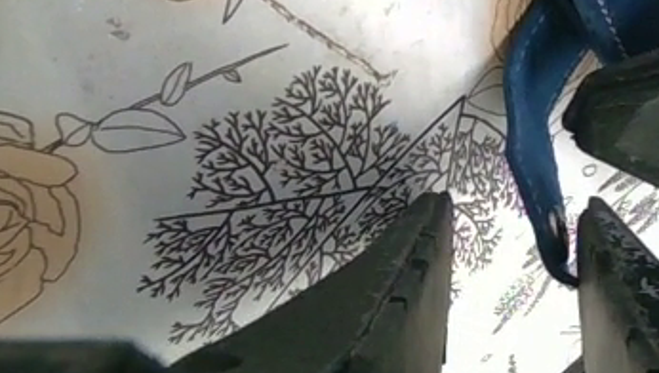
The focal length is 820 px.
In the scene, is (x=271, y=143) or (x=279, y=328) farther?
(x=271, y=143)

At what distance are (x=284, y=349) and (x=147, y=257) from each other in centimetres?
4.5

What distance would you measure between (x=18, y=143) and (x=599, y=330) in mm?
73

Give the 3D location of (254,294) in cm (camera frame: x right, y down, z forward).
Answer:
(-1.1, 1.7, 13.7)

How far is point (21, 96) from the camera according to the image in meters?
0.102

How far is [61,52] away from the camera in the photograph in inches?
4.03

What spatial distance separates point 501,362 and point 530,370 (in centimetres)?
1.4

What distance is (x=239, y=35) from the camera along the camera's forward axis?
0.377ft

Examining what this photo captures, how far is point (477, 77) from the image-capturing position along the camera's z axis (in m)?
0.146

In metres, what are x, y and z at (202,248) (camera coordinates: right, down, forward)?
(-0.017, 0.009, 0.127)

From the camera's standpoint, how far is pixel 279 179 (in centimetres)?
13.0

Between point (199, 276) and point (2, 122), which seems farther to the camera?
point (199, 276)

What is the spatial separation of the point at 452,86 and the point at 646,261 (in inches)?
2.10

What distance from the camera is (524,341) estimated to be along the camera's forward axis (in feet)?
0.642

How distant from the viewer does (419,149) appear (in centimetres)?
14.6

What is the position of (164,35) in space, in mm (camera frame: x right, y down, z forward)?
(-20, -19, 109)

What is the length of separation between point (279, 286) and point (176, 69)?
0.142 feet

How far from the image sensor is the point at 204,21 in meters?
0.111

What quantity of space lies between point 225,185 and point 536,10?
0.065 m

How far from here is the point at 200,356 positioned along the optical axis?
8.3 cm
